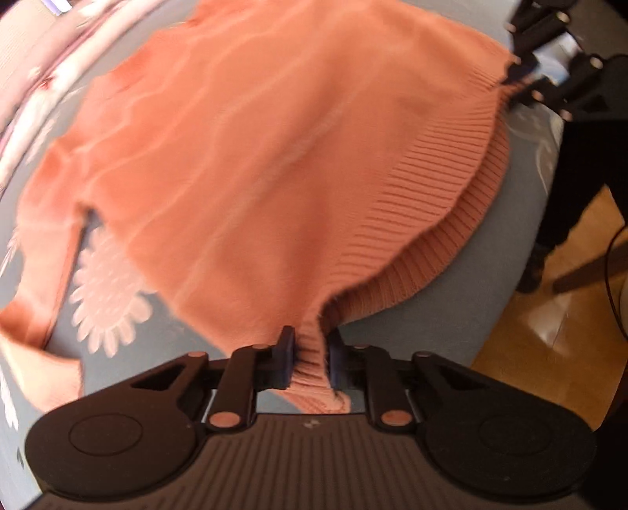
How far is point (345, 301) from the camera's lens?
15.0cm

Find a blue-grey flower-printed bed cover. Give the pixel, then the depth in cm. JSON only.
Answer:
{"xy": [510, 275], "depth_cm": 16.0}

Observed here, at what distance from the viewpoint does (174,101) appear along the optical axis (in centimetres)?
27.4

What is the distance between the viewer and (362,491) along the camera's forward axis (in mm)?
40

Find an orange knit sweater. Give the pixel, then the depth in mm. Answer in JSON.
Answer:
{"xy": [275, 157], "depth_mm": 207}

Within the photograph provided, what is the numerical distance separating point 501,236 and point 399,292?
8.6 centimetres

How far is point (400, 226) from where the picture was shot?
5.96 inches

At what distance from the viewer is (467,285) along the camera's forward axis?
163 millimetres

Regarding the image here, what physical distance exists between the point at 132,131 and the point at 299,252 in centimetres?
27.5

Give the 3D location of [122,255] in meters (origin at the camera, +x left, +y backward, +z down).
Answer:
(0.180, -0.238, -0.007)

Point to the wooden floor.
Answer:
(550, 314)

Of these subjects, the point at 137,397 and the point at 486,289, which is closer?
the point at 137,397

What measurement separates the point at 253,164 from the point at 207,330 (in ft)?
0.414

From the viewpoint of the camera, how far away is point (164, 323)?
8.16 inches

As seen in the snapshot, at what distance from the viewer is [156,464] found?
42 mm

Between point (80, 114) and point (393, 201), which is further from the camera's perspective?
point (80, 114)

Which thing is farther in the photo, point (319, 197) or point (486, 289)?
point (319, 197)

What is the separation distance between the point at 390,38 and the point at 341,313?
280 millimetres

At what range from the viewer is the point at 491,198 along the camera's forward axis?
162 millimetres

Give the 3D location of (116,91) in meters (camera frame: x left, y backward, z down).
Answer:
(0.310, -0.328, -0.273)
